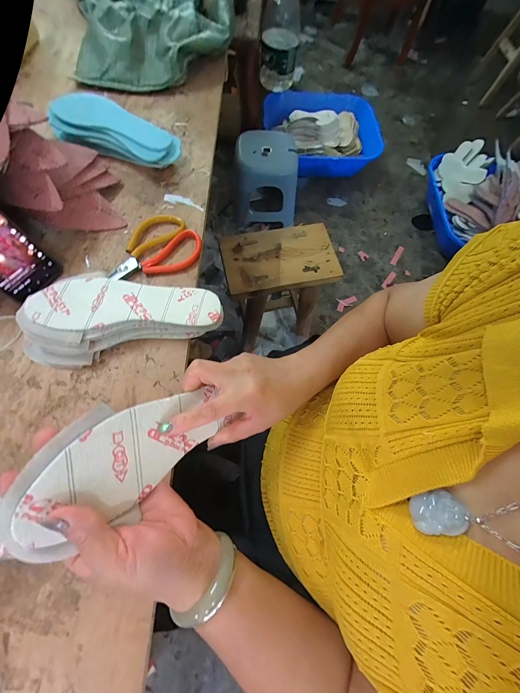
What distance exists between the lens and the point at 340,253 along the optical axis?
4.297 ft

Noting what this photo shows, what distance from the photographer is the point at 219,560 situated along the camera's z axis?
238 millimetres

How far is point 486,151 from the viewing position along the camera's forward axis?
135.1 cm

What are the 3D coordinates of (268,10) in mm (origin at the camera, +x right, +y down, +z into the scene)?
(48, -1912, 1504)

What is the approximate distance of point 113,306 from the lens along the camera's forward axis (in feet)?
1.11

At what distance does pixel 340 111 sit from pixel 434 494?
1.86 meters

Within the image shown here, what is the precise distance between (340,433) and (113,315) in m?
0.30

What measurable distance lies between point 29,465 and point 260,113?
5.817 ft

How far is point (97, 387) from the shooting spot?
33.9 centimetres

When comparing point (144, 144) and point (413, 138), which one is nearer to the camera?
point (144, 144)

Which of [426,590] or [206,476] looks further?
[206,476]

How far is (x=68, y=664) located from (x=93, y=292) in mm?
383

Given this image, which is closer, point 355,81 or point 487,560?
point 487,560

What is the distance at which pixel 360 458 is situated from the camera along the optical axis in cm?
22.8

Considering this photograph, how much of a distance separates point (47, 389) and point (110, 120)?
458 millimetres

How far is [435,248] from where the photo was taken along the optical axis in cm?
137.0

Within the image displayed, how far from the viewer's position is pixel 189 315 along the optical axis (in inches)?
13.62

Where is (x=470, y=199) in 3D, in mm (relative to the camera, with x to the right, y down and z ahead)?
(984, -687, 1237)

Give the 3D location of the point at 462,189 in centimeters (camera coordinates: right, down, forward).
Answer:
(96.6, -75.1, 126.3)

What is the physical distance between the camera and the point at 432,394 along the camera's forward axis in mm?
195

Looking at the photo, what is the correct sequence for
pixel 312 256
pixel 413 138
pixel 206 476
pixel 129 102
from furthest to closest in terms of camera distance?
pixel 413 138
pixel 312 256
pixel 129 102
pixel 206 476

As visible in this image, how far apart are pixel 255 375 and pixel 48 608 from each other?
0.31m

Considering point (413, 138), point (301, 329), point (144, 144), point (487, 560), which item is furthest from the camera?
point (413, 138)
